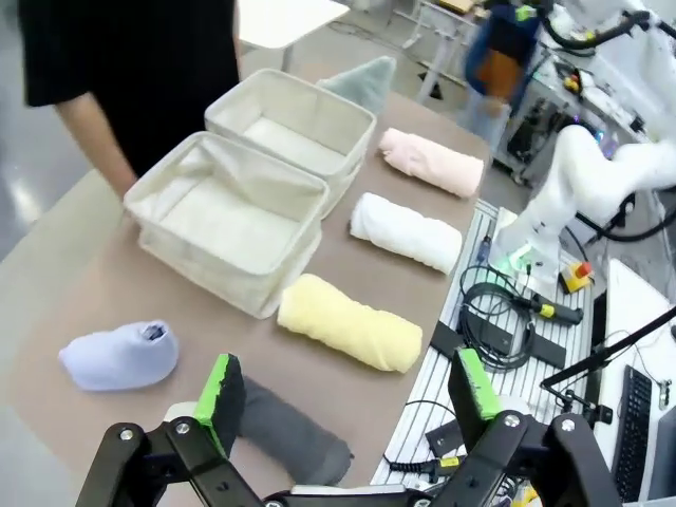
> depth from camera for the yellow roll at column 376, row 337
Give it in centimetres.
Approx. 56.4 cm.
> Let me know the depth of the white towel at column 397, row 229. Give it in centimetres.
Approx. 68.4 cm.
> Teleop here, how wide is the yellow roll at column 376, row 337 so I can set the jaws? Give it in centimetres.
Approx. 7.6 cm.
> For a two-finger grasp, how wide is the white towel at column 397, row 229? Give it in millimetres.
Approx. 85 mm.
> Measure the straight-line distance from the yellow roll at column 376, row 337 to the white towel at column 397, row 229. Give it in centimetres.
Approx. 21.4 cm.
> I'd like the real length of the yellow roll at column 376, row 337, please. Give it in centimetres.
Approx. 22.5 cm.
